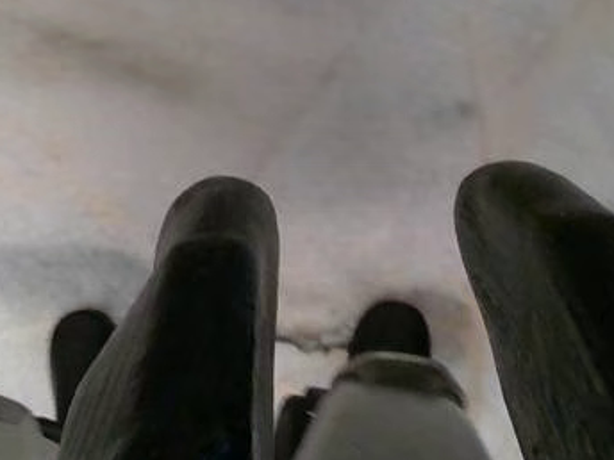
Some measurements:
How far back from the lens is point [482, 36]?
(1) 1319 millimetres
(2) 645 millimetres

(2) 645 millimetres

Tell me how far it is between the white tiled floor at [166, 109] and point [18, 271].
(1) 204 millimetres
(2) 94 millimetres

(1) 204 millimetres

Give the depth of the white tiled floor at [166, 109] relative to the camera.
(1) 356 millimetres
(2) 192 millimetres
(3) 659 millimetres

(3) 659 millimetres

